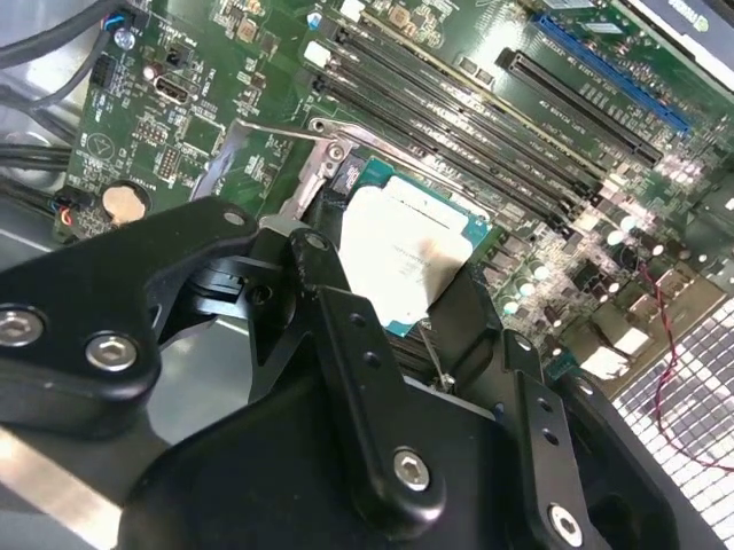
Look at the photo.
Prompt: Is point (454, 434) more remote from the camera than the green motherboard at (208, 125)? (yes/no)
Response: no

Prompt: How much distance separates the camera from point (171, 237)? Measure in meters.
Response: 0.092 meters

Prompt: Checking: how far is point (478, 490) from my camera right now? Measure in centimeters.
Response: 7.5 centimeters

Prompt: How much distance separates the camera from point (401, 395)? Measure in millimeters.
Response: 77 millimeters

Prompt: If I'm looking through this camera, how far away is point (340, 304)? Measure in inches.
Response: 3.6 inches

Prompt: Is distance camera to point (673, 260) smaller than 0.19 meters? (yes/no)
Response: no

